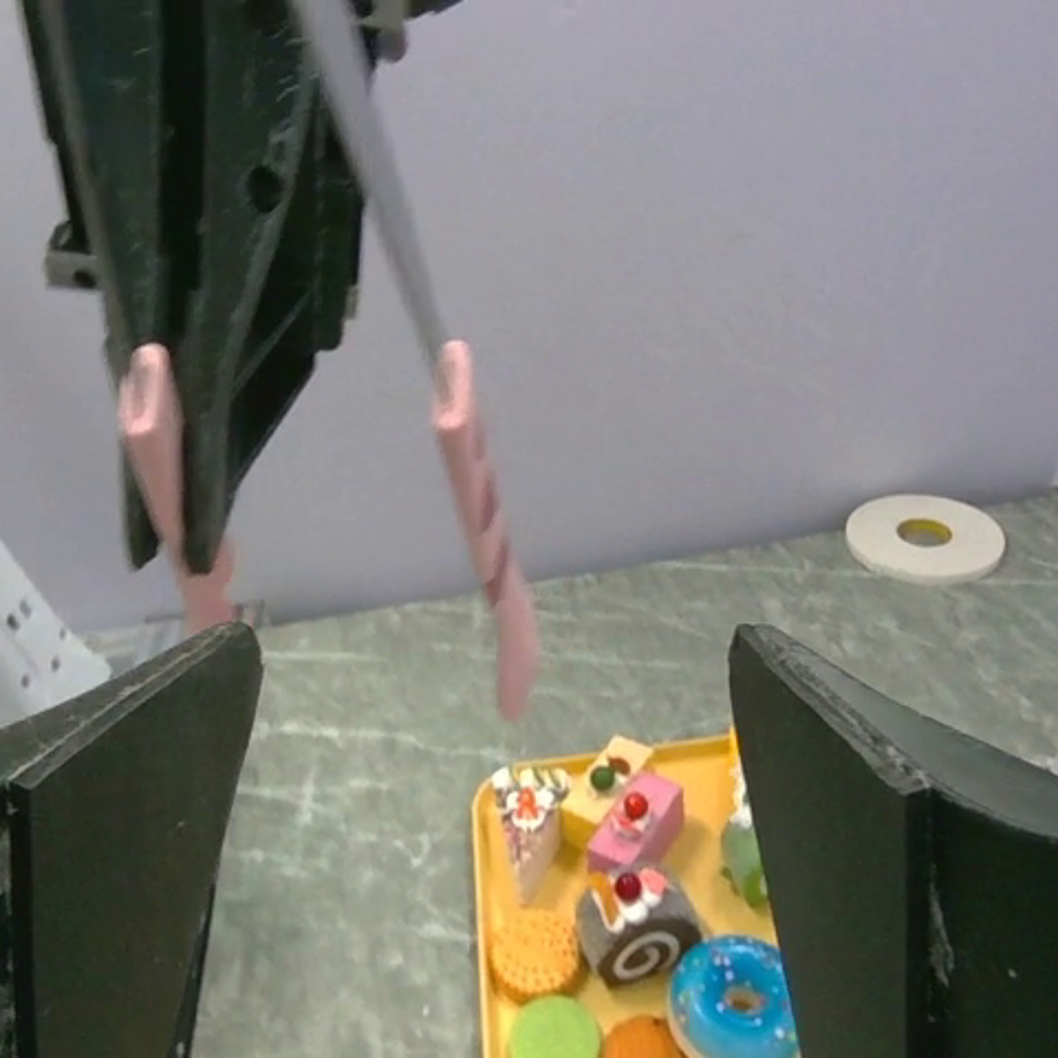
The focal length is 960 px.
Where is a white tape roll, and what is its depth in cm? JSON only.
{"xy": [924, 538], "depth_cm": 78.6}
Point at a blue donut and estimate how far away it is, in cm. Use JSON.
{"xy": [730, 1003], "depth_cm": 44.2}
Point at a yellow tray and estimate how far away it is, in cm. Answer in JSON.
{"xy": [691, 761], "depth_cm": 60.0}
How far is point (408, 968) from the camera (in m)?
0.502
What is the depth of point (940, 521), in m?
0.790
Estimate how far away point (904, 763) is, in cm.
8.4
